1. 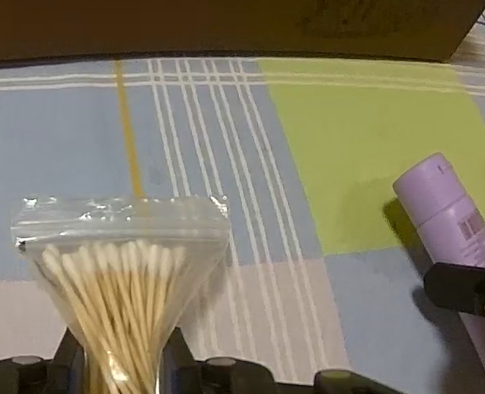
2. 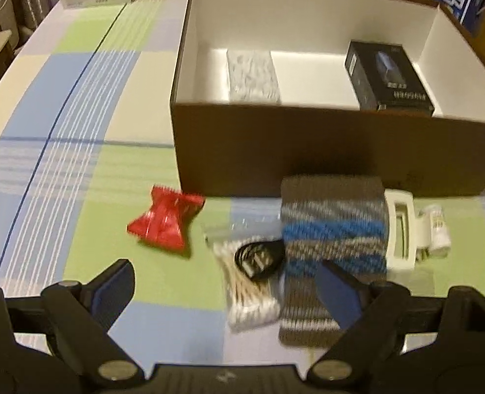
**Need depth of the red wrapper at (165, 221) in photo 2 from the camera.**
298 millimetres

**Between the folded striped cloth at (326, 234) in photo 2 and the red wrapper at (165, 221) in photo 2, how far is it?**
131 millimetres

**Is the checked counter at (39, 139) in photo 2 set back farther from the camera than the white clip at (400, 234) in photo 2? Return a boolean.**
true

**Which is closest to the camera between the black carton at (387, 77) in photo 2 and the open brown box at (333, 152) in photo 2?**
the open brown box

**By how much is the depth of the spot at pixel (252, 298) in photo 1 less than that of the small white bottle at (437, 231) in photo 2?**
106 millimetres

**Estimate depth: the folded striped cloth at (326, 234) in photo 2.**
285 millimetres

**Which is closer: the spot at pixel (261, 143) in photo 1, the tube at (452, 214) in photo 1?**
the tube at (452, 214) in photo 1

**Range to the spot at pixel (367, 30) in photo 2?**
445 millimetres

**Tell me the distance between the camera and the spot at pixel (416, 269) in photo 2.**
316 millimetres

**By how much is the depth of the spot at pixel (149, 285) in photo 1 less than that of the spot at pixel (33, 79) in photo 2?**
281 millimetres

